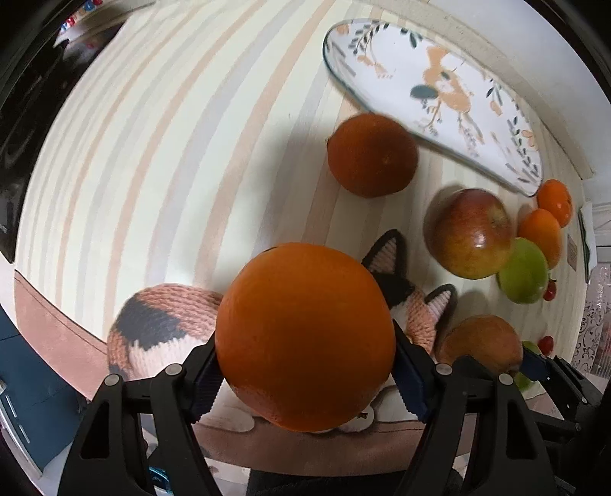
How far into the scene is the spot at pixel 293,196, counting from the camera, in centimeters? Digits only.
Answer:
15.2
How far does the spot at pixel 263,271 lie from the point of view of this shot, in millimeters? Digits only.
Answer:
80
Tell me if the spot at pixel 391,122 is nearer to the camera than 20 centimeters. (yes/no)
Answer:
Yes
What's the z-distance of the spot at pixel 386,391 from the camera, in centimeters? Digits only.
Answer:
15.7
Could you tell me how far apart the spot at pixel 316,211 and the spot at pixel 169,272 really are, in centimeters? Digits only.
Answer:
11.0
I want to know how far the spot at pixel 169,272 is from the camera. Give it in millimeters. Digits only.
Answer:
142
